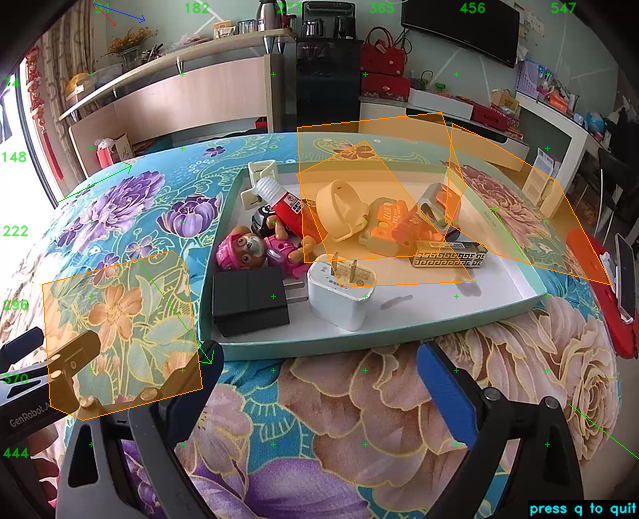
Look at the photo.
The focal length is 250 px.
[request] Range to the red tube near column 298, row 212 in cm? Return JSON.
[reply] {"value_cm": 19.8}
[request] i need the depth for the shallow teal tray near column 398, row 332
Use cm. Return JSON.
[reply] {"value_cm": 14.3}
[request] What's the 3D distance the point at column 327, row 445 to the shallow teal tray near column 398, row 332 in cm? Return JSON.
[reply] {"value_cm": 8.3}
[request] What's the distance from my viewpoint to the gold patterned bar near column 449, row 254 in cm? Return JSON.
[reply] {"value_cm": 19.4}
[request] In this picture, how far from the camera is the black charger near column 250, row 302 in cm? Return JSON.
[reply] {"value_cm": 15.4}
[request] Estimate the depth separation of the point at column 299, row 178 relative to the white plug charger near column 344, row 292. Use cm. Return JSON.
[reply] {"value_cm": 15.0}
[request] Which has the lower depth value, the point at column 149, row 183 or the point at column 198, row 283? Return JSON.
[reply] {"value": "point at column 198, row 283"}
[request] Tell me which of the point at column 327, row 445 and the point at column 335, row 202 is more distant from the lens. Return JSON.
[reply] {"value": "point at column 335, row 202"}
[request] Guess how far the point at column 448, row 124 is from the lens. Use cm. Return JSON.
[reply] {"value_cm": 109.4}
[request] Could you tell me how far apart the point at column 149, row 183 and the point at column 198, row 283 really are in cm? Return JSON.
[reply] {"value_cm": 27.9}
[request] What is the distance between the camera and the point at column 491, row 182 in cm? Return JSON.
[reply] {"value_cm": 32.8}
